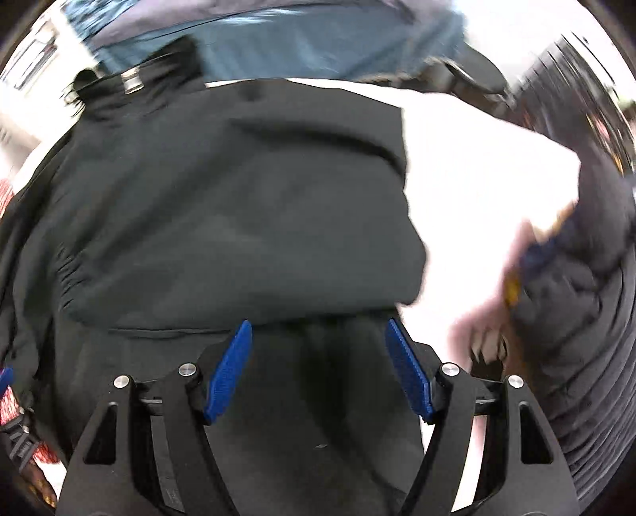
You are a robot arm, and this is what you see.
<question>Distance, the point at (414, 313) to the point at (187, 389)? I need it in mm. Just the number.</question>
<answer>186</answer>
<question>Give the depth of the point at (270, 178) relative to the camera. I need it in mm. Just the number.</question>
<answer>168</answer>
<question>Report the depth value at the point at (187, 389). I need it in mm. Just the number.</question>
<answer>61</answer>
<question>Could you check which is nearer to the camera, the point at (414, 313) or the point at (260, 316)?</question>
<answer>point at (260, 316)</answer>
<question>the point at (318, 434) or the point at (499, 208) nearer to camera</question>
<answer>point at (318, 434)</answer>
